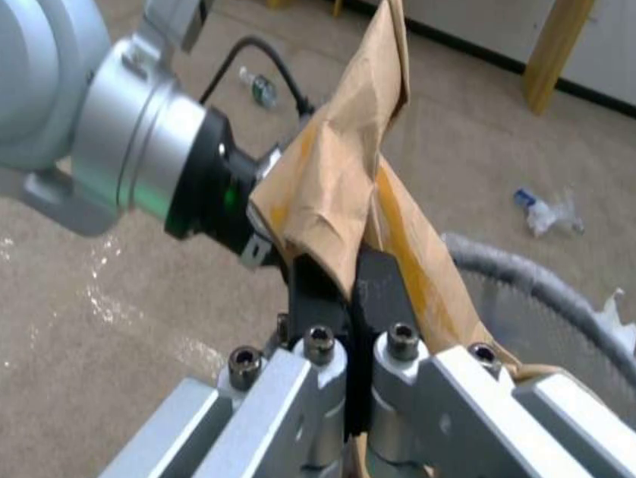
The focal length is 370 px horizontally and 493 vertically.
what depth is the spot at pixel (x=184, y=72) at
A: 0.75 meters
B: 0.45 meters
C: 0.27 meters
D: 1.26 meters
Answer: D
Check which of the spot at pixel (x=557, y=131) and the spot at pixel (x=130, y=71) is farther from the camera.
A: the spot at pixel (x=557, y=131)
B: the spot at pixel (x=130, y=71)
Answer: A
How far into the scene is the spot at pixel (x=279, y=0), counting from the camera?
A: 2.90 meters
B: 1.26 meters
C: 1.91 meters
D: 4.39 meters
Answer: C
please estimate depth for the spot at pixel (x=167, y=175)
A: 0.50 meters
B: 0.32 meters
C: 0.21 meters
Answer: C
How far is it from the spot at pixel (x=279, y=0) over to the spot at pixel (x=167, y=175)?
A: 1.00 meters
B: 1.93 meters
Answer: B
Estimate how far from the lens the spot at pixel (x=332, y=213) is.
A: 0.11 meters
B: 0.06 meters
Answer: A
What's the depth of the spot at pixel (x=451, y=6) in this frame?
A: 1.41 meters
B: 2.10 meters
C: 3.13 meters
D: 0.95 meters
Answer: B
